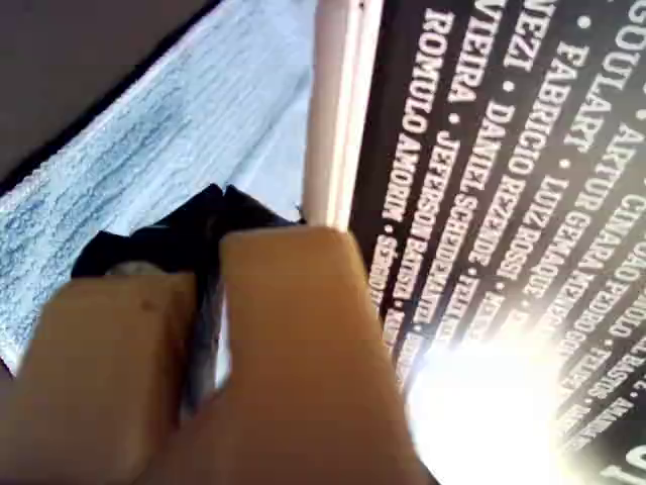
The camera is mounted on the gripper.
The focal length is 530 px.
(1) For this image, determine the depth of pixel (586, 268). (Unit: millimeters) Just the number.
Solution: 689
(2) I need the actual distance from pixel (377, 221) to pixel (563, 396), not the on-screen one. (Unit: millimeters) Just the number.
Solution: 484
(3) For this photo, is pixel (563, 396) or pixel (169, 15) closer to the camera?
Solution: pixel (169, 15)
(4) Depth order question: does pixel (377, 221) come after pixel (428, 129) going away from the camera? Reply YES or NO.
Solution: YES
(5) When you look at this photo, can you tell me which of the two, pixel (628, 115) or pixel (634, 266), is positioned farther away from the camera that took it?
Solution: pixel (634, 266)
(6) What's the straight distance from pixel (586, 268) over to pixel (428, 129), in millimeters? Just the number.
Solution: 287
